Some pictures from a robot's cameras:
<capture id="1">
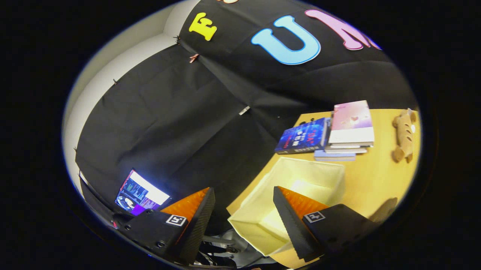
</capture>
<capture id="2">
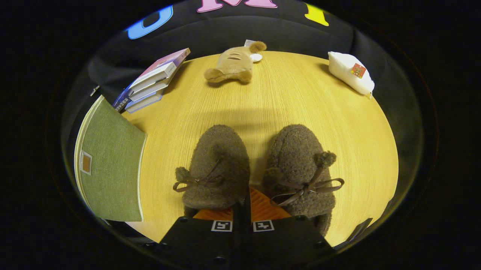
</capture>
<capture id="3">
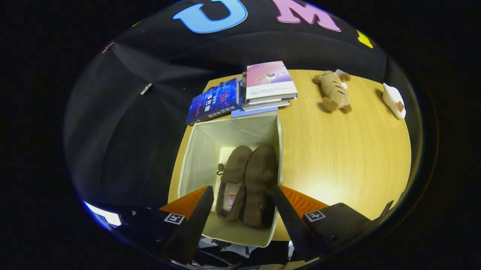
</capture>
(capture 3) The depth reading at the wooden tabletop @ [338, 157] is 28.4 cm.
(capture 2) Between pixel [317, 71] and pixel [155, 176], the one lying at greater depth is pixel [317, 71].
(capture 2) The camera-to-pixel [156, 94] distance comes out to 28.0 cm.
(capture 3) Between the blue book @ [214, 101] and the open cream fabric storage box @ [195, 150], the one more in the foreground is the open cream fabric storage box.
